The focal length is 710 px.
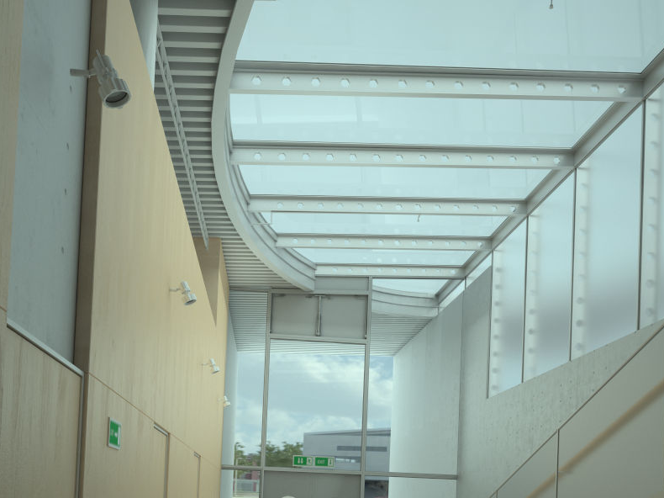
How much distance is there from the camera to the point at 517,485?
6.27 metres

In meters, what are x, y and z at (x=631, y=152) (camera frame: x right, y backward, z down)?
(3.33, -8.69, -1.00)

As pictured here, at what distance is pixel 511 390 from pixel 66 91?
30.6 ft

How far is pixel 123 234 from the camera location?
4.12m

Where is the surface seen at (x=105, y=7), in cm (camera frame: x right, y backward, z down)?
(-105, -383, -106)

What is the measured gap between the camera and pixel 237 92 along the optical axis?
8.20 meters

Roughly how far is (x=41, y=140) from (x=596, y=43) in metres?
6.47

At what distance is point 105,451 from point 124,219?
1.29 m

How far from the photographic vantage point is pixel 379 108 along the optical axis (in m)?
9.12

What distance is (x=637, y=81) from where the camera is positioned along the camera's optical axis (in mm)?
8678

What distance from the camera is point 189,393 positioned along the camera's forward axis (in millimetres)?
7473

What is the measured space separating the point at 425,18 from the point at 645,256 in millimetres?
3245

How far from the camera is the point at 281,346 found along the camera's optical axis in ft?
46.7

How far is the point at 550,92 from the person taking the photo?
853cm

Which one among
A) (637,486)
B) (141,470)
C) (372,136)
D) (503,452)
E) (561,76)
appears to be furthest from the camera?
(503,452)

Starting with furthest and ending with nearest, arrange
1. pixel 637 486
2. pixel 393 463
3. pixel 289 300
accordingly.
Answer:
pixel 289 300 > pixel 393 463 > pixel 637 486

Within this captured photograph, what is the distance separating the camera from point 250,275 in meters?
13.7

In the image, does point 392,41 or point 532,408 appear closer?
point 392,41

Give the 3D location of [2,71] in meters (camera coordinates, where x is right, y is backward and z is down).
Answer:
(-0.97, -2.36, -0.49)

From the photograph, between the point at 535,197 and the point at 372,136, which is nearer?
the point at 372,136

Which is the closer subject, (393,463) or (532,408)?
(532,408)

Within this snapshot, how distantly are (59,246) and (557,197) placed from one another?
8733 mm

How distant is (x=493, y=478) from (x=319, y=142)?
19.6 feet
